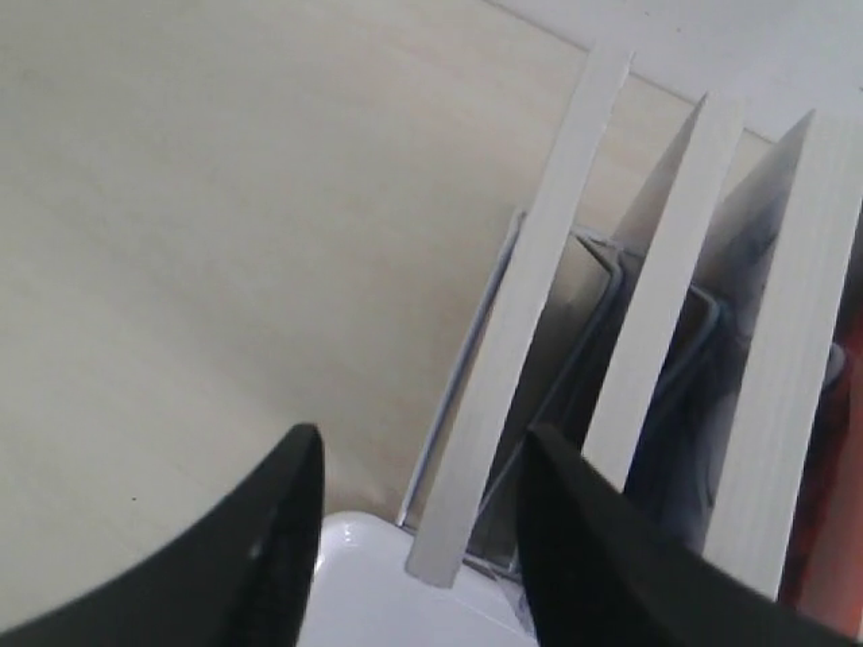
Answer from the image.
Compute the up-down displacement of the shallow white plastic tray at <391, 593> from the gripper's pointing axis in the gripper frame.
183 millimeters down

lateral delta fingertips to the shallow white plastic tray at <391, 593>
17 millimeters left

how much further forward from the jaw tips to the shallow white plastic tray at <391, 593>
roughly 159 millimeters

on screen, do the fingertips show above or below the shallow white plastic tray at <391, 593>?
above

